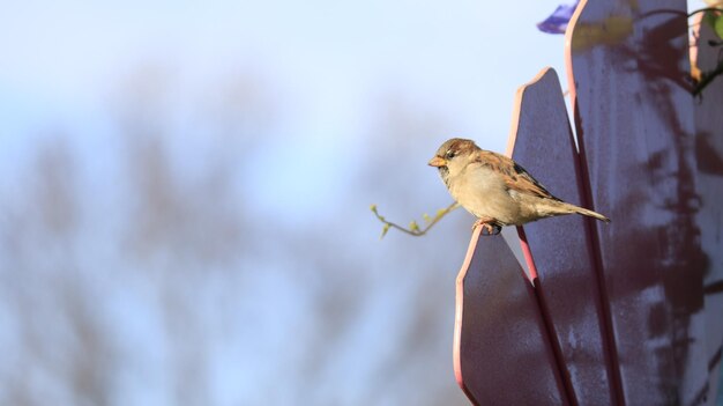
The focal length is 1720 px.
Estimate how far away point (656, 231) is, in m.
1.454
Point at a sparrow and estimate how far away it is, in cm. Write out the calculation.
Pixel: (498, 186)
Edge pixels: (433, 159), (609, 221)
Size in the image = sqrt((609 - 433)**2 + (221 - 159)**2) = 187 px
Physical size ~ 14.0 cm
Depth = focal length * physical size / size in the image = 1720 * 14.0 / 187 = 128.8 cm
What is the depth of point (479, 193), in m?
1.300
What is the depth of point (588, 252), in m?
1.371
